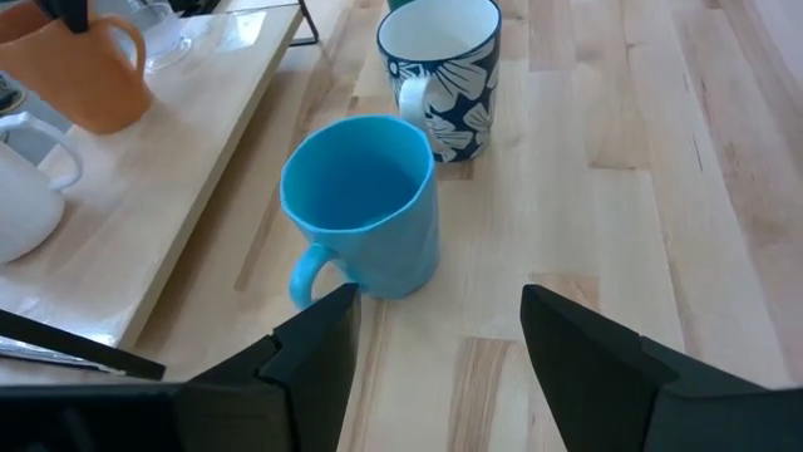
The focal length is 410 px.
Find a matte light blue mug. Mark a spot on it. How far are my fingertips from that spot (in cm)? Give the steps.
Where the fingertips would meet: at (442, 300), depth ~ 11.0 cm
Matte light blue mug: at (365, 207), depth ~ 30.1 cm
Ahead = object depth - fingertip depth = 30.1 - 11.0 = 19.1 cm
Right of the fingertips ~ -3.9 cm
Down from the fingertips ~ -3.5 cm
Total distance = sqrt(ahead**2 + right**2 + down**2) = sqrt(19.1**2 + (-3.9)**2 + (-3.5)**2) = 19.8 cm
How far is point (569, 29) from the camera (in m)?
0.413
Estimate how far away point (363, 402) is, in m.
0.249
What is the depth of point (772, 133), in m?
0.299
